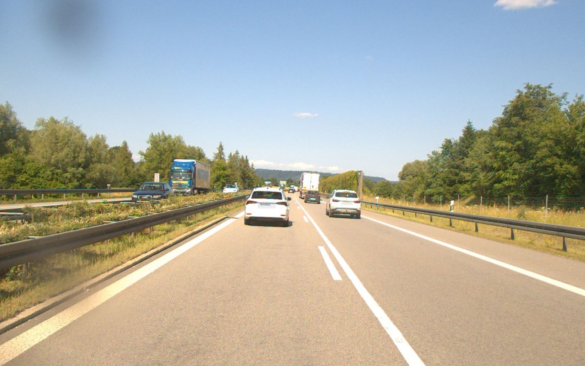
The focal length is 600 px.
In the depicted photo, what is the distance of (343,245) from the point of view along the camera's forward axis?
53.1 feet

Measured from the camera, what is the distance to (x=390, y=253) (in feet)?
47.7

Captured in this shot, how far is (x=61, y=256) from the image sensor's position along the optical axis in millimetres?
10484

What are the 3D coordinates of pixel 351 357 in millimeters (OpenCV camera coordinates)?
(528, 1496, 5446)

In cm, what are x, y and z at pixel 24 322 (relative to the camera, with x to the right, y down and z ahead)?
(-290, 144, 651)

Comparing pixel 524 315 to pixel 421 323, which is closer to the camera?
pixel 421 323

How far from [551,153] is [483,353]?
76725 mm

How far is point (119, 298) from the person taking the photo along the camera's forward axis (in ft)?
26.2

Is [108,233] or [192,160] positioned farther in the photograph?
[192,160]

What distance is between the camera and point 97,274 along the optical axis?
9.44 meters

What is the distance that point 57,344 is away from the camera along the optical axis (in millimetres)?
5695

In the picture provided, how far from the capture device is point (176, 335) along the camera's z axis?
6.17m

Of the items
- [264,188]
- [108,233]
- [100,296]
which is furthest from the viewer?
[264,188]

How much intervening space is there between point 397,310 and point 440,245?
1019 centimetres

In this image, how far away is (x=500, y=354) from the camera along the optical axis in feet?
18.5

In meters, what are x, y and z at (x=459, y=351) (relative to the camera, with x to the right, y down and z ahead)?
(1.60, 1.54, 5.76)

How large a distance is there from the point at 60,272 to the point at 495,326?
20.9 feet

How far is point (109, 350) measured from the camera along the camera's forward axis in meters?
5.55

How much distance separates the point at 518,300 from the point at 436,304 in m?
1.28

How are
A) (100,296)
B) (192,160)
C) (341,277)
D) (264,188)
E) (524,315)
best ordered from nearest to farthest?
(524,315), (100,296), (341,277), (264,188), (192,160)

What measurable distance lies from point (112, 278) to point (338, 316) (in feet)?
13.7

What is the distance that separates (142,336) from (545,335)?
4258mm

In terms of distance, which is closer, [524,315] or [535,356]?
[535,356]
